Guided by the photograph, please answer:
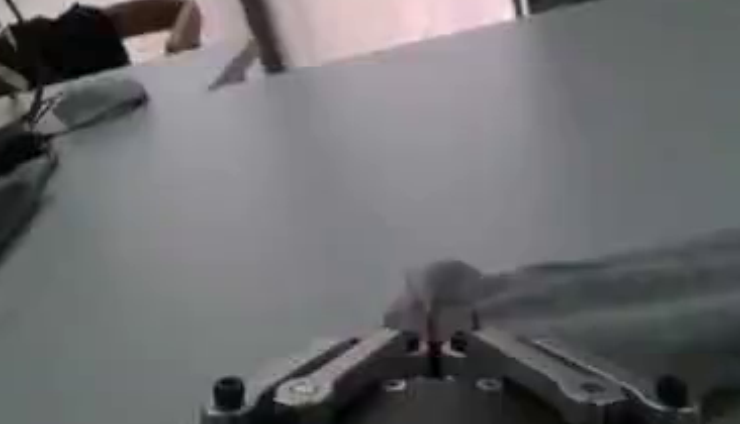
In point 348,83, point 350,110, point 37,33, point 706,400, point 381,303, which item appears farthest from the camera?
point 37,33

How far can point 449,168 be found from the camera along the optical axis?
0.39 meters

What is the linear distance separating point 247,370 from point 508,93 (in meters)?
0.27

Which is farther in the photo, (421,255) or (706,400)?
(421,255)

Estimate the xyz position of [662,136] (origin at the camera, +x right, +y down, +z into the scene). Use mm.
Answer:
(160, -41, 357)

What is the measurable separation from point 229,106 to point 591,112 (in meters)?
0.34

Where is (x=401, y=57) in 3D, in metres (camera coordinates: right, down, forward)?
(0.029, -0.141, 0.597)

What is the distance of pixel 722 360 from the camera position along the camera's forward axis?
22.2 centimetres

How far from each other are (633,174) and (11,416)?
317 millimetres

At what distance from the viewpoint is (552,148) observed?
1.250ft

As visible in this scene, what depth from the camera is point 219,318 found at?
0.33m

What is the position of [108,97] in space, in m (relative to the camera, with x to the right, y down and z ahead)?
(-0.273, -0.120, 0.694)

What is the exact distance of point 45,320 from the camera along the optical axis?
0.38m

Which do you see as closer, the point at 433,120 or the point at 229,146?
the point at 433,120

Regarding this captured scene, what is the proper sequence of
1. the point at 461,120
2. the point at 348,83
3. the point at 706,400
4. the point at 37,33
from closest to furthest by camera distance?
1. the point at 706,400
2. the point at 461,120
3. the point at 348,83
4. the point at 37,33

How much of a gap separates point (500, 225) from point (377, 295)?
0.07 m

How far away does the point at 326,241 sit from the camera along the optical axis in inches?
14.40

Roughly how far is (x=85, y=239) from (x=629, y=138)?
1.158 feet

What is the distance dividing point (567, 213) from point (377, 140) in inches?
6.69

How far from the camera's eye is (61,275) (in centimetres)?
42.3

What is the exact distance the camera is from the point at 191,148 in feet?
1.81

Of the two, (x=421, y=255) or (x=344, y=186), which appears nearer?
(x=421, y=255)

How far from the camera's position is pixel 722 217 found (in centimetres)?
28.6
